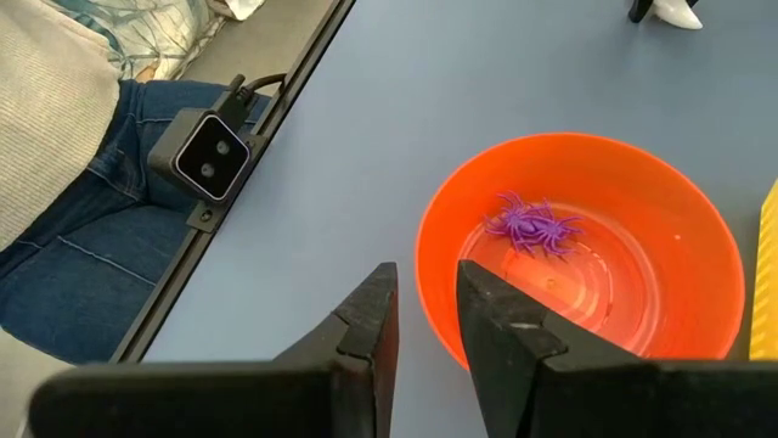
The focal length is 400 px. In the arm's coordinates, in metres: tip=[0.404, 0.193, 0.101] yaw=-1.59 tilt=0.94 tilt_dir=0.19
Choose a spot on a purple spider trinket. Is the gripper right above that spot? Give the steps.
Purple spider trinket: at (525, 223)
Where the gripper would land: (449, 337)
Gap right in the picture ≈ 0.040 m
Gap up in the picture ≈ 0.063 m
Picture right, in the arm's axes = (cos(yaw), sin(yaw)) = (cos(-1.59), sin(-1.59)) = (-0.019, -1.000)
Picture up, in the arm's axes = (-sin(yaw), cos(yaw)) = (1.000, -0.019)
Move = gap right × picture right + gap up × picture up = 0.040 × (-0.019, -1.000) + 0.063 × (1.000, -0.019) = (0.062, -0.041) m
New position = tip + move = (0.404, 0.193) + (0.062, -0.041) = (0.466, 0.152) m
Length of the move = √(0.062² + (-0.041)²) = 0.074 m
Lined up (within 0.02 m)? 0.074 ≥ 0.02, so no
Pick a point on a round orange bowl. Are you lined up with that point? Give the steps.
Round orange bowl: at (644, 285)
Where the gripper would land: (449, 337)
Gap right in the picture ≈ 0.085 m
Gap up in the picture ≈ 0.028 m
Picture right, in the arm's axes = (cos(yaw), sin(yaw)) = (cos(-1.59), sin(-1.59)) = (-0.019, -1.000)
Picture up, in the arm's axes = (-sin(yaw), cos(yaw)) = (1.000, -0.019)
Move = gap right × picture right + gap up × picture up = 0.085 × (-0.019, -1.000) + 0.028 × (1.000, -0.019) = (0.026, -0.086) m
New position = tip + move = (0.404, 0.193) + (0.026, -0.086) = (0.430, 0.107) m
Length of the move = √(0.026² + (-0.086)²) = 0.090 m
Lined up (within 0.02 m)? 0.090 ≥ 0.02, so no
